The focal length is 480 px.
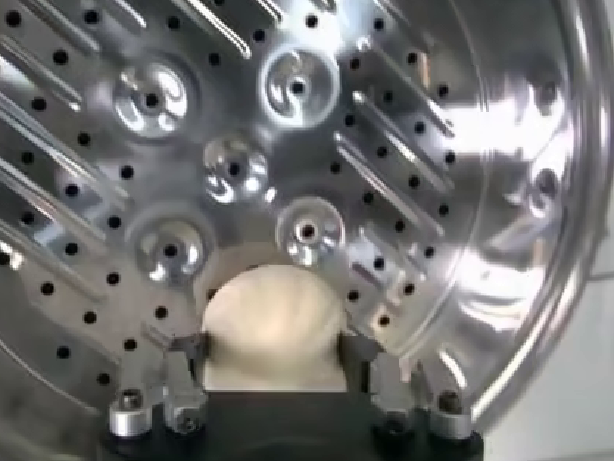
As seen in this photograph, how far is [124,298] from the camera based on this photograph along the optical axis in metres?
0.237

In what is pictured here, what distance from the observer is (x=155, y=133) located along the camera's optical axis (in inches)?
9.03

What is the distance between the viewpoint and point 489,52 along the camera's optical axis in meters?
0.246

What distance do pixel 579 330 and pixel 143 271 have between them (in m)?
0.477

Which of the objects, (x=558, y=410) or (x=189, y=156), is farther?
(x=558, y=410)

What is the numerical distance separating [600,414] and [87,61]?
0.615 metres

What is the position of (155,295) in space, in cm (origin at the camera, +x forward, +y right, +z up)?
(24.5, -8.0, -3.4)

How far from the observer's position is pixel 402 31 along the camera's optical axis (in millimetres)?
255

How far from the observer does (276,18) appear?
0.782 feet

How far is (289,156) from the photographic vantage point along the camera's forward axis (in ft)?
0.826

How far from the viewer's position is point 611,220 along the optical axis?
51.0 centimetres

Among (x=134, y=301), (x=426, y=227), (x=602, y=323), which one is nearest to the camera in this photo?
(x=134, y=301)

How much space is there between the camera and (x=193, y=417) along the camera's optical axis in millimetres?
142

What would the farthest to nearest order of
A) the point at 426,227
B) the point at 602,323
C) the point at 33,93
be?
1. the point at 602,323
2. the point at 426,227
3. the point at 33,93

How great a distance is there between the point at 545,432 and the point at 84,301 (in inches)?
20.20

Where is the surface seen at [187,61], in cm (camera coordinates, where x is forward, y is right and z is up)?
(22.9, -5.8, 8.2)

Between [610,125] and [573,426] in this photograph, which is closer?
[610,125]

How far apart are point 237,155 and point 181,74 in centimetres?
4.8

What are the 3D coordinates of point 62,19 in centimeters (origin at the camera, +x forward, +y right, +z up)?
(21.0, -11.3, 9.7)

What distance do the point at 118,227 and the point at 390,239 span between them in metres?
0.143

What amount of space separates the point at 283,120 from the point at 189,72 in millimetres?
52

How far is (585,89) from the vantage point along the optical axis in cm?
21.5

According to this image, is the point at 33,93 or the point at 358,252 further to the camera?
the point at 358,252
